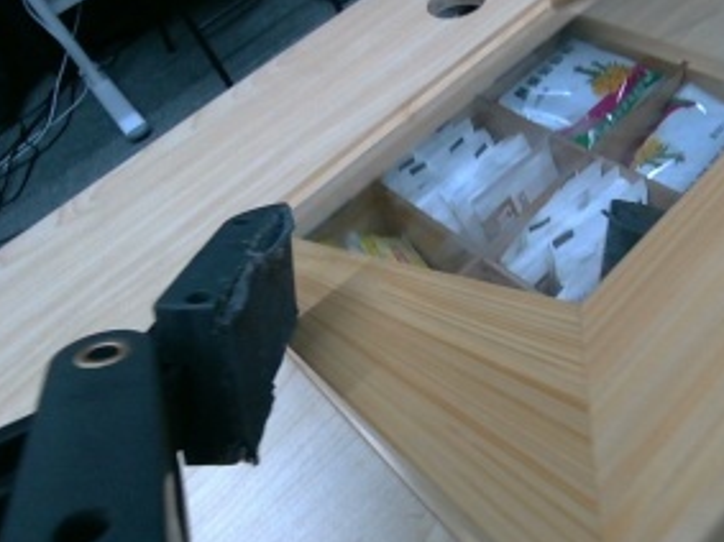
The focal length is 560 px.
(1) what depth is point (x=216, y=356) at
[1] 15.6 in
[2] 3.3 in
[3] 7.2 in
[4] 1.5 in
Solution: [2]
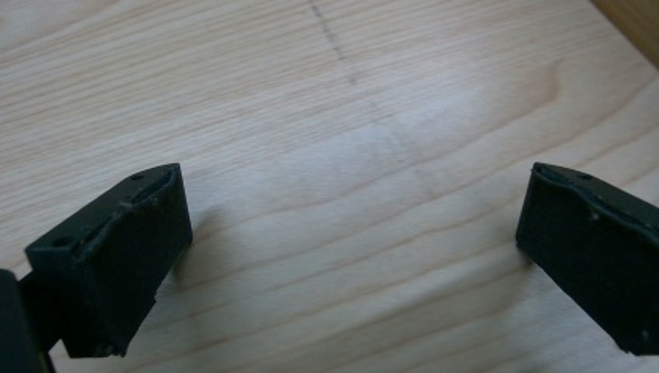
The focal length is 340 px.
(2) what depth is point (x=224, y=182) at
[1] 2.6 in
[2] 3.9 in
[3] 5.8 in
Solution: [2]
